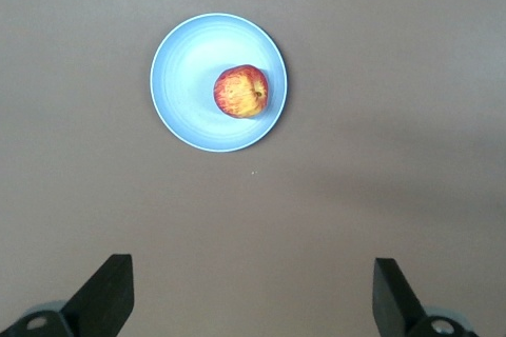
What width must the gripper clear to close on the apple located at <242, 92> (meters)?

0.07 m

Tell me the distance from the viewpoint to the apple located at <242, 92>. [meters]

0.54 m

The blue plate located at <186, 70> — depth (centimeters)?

61 cm

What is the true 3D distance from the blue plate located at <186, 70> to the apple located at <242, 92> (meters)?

0.12 m

